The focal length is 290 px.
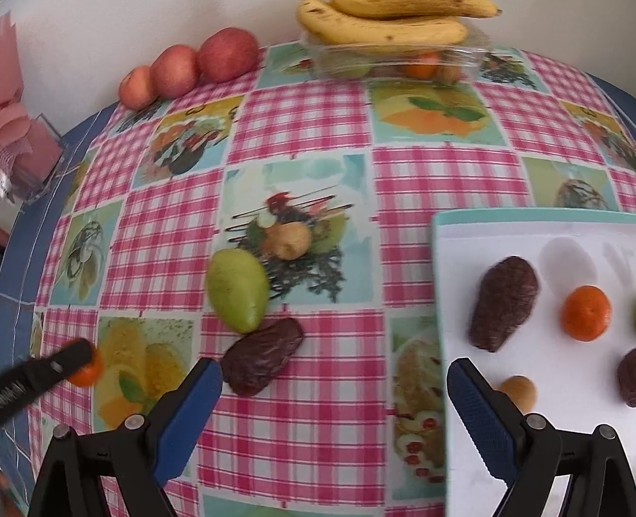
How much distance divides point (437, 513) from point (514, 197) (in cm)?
22.5

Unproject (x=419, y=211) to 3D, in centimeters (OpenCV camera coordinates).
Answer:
(7.0, -3.3, 19.1)

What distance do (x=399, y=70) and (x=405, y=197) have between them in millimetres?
160

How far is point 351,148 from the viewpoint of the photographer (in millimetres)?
219

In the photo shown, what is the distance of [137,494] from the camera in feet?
0.125

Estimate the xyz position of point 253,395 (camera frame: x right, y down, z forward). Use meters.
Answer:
(-0.037, 0.076, 0.148)

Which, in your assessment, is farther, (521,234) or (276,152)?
(276,152)

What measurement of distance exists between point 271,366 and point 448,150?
0.200 m

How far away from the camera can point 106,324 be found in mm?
204

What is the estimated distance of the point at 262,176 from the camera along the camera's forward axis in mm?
225

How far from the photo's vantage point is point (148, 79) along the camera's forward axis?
1.012 feet

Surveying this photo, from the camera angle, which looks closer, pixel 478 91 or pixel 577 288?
pixel 577 288

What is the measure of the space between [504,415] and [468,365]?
27 millimetres

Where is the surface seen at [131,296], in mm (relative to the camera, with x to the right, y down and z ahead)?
(-159, 29, 209)

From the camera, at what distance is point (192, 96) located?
320 mm

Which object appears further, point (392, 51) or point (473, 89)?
point (473, 89)

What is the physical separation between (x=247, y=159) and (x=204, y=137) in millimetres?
73

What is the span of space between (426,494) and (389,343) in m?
0.099

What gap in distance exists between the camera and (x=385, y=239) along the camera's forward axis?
18.8 centimetres

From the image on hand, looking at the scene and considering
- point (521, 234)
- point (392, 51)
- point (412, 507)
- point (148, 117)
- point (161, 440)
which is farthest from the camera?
point (148, 117)

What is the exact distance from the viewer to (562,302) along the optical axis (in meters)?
0.145

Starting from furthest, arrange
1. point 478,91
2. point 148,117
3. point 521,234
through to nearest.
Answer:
1. point 148,117
2. point 478,91
3. point 521,234

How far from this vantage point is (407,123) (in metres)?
0.220
